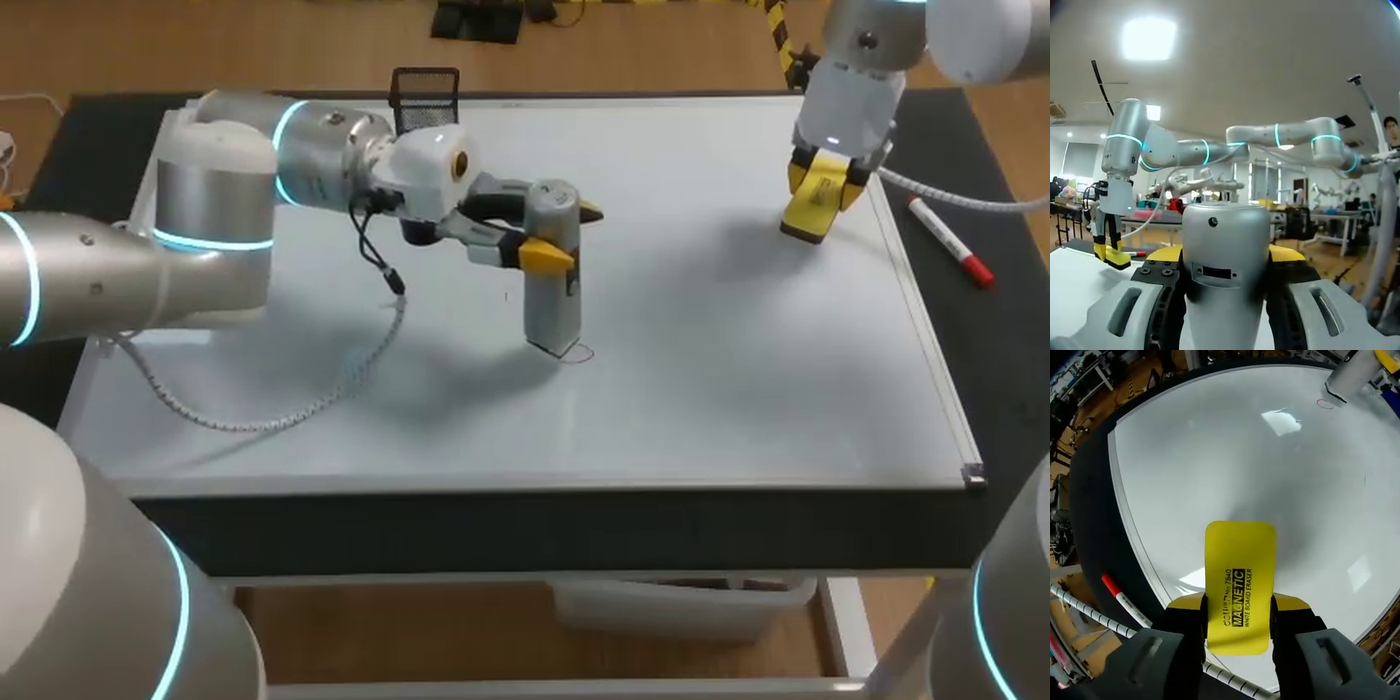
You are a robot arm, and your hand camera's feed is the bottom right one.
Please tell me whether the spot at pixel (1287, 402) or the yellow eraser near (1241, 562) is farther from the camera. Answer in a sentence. The spot at pixel (1287, 402), it's more distant.
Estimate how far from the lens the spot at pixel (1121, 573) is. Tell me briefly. Maybe 6.9 in.
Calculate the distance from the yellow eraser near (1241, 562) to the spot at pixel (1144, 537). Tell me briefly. ~5.2 in
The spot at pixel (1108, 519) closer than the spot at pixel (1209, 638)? Nope
